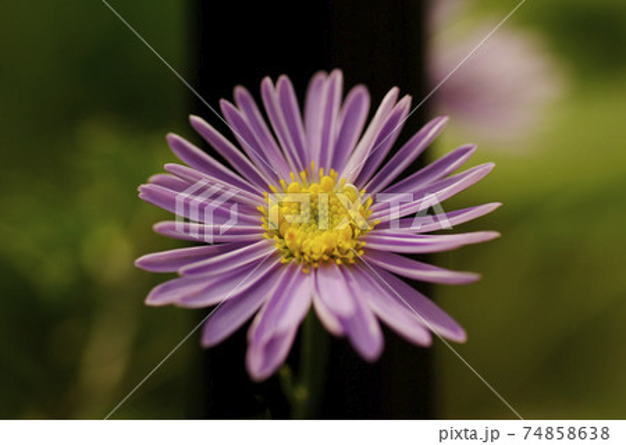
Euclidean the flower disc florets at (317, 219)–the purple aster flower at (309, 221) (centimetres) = 0.1
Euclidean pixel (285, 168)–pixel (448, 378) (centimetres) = 3.0
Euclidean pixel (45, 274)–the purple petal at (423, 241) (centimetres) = 5.2
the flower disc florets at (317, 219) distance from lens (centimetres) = 9.2
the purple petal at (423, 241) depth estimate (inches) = 3.4
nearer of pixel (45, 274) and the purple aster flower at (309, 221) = purple aster flower at (309, 221)
